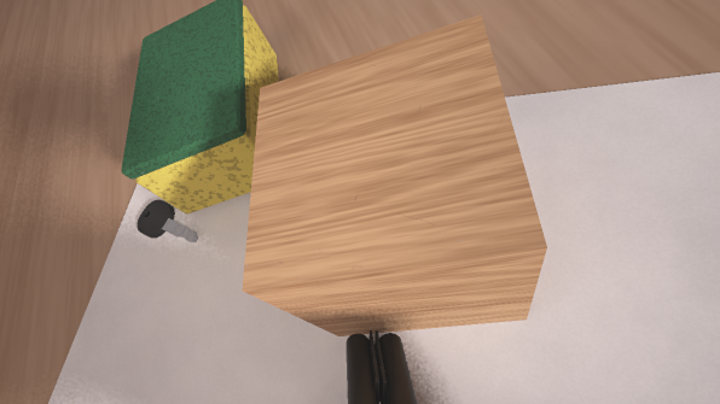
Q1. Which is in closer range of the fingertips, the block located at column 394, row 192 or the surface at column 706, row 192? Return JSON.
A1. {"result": "block located at column 394, row 192"}

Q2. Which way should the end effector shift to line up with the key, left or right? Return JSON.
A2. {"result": "left"}

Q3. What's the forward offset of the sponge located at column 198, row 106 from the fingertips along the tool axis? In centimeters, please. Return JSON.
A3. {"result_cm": 5.7}

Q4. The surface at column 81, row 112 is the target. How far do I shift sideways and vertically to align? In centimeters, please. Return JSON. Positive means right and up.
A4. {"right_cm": -19.2, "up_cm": 6.3}

